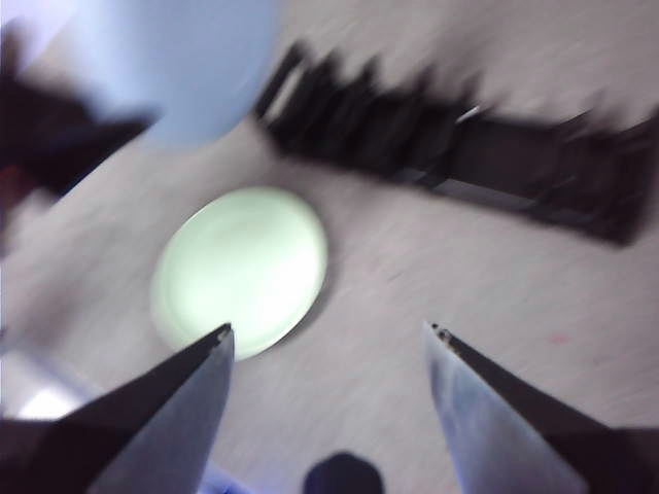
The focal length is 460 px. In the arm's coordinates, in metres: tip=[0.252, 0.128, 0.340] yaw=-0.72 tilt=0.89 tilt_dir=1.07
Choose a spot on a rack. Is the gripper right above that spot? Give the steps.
Rack: at (463, 144)
Going straight down, the gripper lands at: (426, 444)
Error right in the picture ≈ 0.068 m
Error up in the picture ≈ 0.302 m
Picture right, in the arm's axes = (cos(yaw), sin(yaw)) = (cos(-0.72), sin(-0.72)) = (0.752, -0.659)
Picture up, in the arm's axes = (-sin(yaw), cos(yaw)) = (0.659, 0.752)
Move = error right × picture right + error up × picture up = 0.068 × (0.752, -0.659) + 0.302 × (0.659, 0.752) = (0.250, 0.182) m
New position = tip + move = (0.252, 0.128) + (0.250, 0.182) = (0.502, 0.310) m
Distance to move = √(0.250² + 0.182²) = 0.309 m
Lined up (within 0.02 m)? 0.309 ≥ 0.02, so no
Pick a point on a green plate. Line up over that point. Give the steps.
Green plate: at (242, 268)
Going straight down, the gripper lands at: (426, 444)
Error right in the picture ≈ -0.194 m
Error up in the picture ≈ 0.189 m
Picture right, in the arm's axes = (cos(yaw), sin(yaw)) = (cos(-0.72), sin(-0.72)) = (0.752, -0.659)
Picture up, in the arm's axes = (-sin(yaw), cos(yaw)) = (0.659, 0.752)
Move = error right × picture right + error up × picture up = -0.194 × (0.752, -0.659) + 0.189 × (0.659, 0.752) = (-0.021, 0.270) m
New position = tip + move = (0.252, 0.128) + (-0.021, 0.270) = (0.231, 0.398) m
Distance to move = √((-0.021)² + 0.270²) = 0.271 m
Lined up before the move (within 0.02 m)? 0.271 ≥ 0.02, so no
